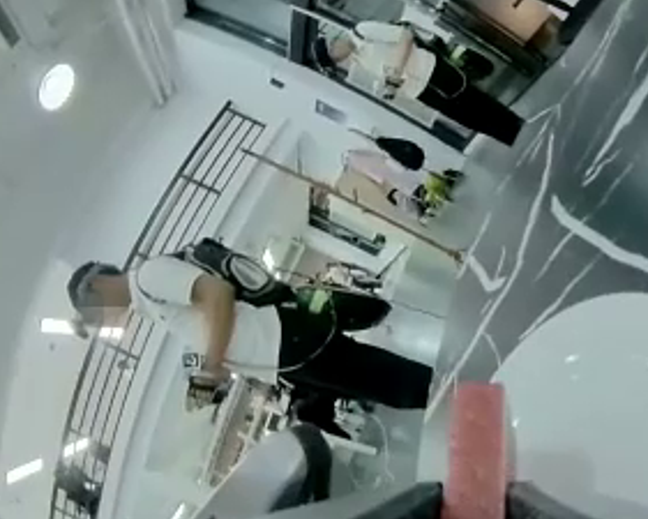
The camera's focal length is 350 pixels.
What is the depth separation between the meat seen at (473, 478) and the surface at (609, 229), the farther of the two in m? By about 0.04 m.
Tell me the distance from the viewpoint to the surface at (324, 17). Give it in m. Looks like 3.60 m.
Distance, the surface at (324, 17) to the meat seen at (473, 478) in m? About 4.41 m apart.
